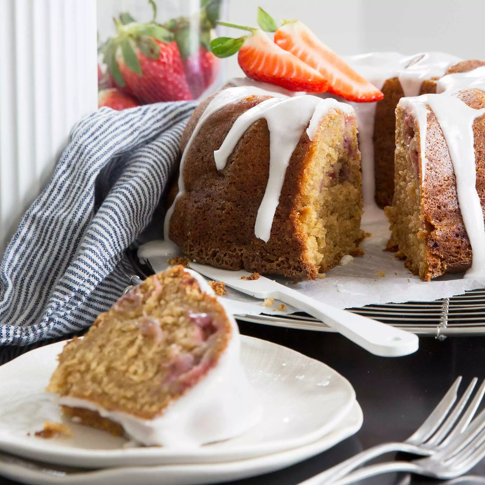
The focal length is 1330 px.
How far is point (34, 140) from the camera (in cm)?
71.3
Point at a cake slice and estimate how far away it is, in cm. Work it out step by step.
Pixel: (159, 368)
Endpoints: (52, 377), (239, 360)
Apparent size = √((239 - 52)² + (377 - 360)²) = 188 px
True size ≈ 7.8 cm
Depth = focal length · true size / apparent size = 1330 · 7.8 / 188 = 55.2 cm
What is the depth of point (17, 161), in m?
0.71
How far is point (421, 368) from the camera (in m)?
0.66
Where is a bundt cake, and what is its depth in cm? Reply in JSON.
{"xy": [477, 173], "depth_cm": 77.0}
